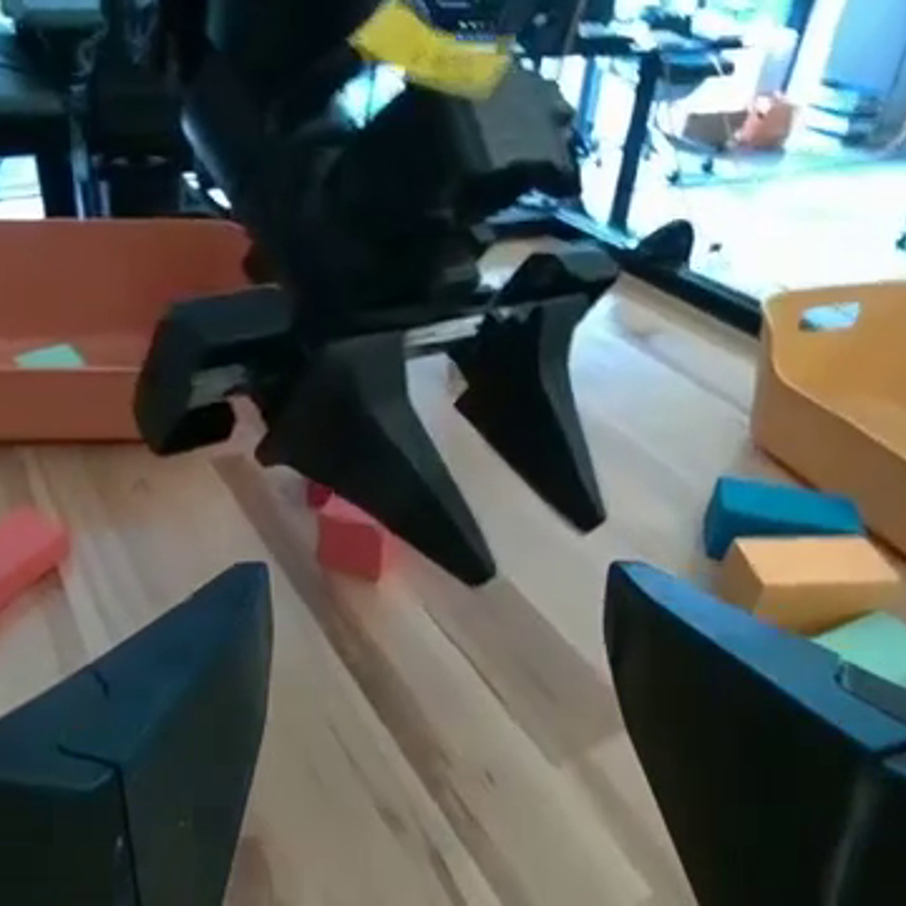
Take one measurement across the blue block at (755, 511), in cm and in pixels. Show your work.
Physical span ≈ 6.4 cm
Opposite edges: (704, 520), (843, 497)
Span in the image = √((843 − 704)² + (520 − 497)²) = 141 px
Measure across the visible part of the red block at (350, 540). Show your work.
Physical span ≈ 3.4 cm
Opposite edges: (317, 524), (387, 559)
Span in the image = √((387 − 317)² + (559 − 524)²) = 78 px
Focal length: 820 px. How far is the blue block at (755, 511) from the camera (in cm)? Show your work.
Distance from the camera = focal length × physical span ÷ span in the image = 820 × 6.4 ÷ 141 = 37.2 cm
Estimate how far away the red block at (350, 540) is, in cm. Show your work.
Distance from the camera = focal length × physical span ÷ span in the image = 820 × 3.4 ÷ 78 = 35.7 cm
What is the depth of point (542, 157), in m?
0.228
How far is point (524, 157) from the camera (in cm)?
22.4
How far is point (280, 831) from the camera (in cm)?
26.0
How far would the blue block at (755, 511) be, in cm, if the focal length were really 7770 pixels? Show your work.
Distance from the camera = focal length × physical span ÷ span in the image = 7770 × 6.4 ÷ 141 = 352.7 cm
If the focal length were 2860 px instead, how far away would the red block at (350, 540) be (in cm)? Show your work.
Distance from the camera = focal length × physical span ÷ span in the image = 2860 × 3.4 ÷ 78 = 124.7 cm
